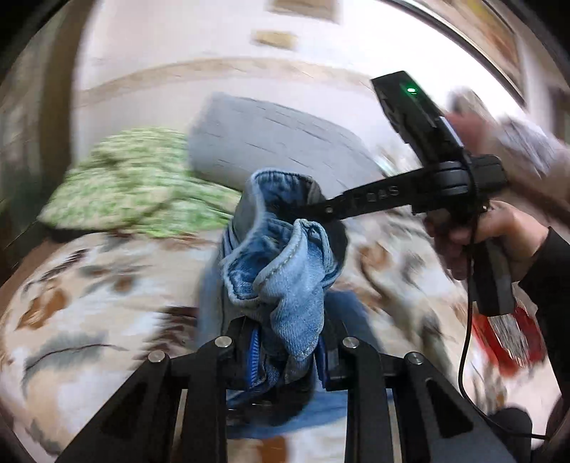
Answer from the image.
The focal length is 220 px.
- Is pixel column 185, row 141 at a shallower depth than pixel column 124, row 260? Answer yes or no.
- No.
- i need the depth for pixel column 341, row 144
- 61.5 centimetres.
- depth of pixel column 150, row 228
- 47.5 centimetres.
- How far is pixel column 181, row 190 from me, looking through this camera?
- 51.4 centimetres.
- Report the depth value at pixel column 152, row 81.
- 66.3 centimetres.
